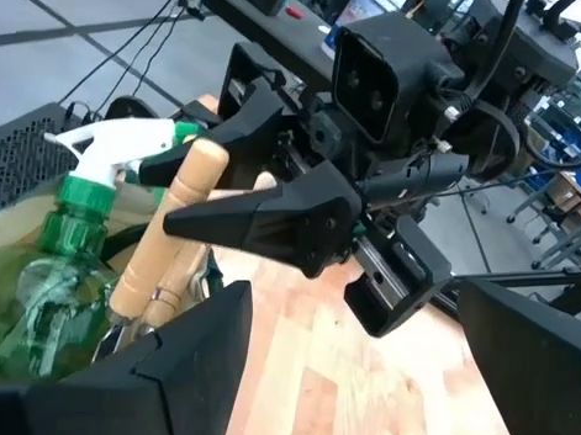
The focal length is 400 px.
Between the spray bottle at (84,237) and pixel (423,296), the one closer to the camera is pixel (423,296).
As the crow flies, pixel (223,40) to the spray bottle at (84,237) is 3.9 meters.
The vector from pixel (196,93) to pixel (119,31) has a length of 0.6 meters.
